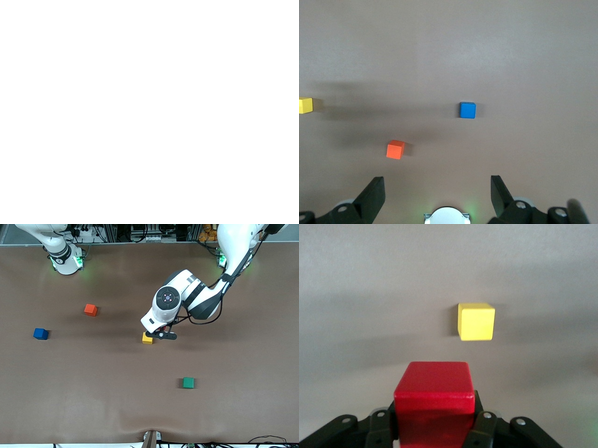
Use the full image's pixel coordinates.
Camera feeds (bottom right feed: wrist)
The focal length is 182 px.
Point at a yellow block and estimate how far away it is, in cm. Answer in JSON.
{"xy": [475, 322], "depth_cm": 27.1}
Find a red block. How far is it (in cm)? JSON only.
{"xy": [434, 399], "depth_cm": 11.0}
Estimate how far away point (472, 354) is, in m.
0.35
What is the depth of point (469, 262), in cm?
29.0
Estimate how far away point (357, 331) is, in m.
0.32
